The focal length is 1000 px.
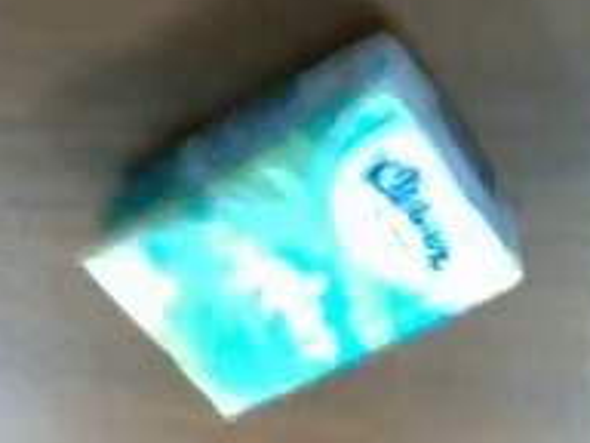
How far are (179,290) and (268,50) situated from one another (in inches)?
2.05

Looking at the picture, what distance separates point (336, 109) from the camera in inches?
7.21

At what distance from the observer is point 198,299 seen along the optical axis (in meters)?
0.204

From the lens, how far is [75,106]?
215mm

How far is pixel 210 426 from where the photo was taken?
0.866 feet

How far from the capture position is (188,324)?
0.682 feet

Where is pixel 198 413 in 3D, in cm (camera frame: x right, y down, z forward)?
(-2.5, 4.9, 26.1)

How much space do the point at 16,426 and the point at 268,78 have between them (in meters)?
0.127

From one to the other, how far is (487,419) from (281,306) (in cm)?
7.8

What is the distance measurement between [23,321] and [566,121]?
0.139m

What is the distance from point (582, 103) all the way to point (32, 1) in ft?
0.375

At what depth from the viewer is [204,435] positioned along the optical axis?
0.871ft

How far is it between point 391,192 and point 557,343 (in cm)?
7.5

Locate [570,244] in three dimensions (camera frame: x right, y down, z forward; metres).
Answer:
(0.061, 0.005, 0.222)

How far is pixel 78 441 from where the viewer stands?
10.69 inches

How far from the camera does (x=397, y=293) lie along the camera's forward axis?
0.199 metres

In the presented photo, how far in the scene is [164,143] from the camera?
21.7cm

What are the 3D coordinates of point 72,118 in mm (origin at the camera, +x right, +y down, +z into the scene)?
(-48, -23, 216)
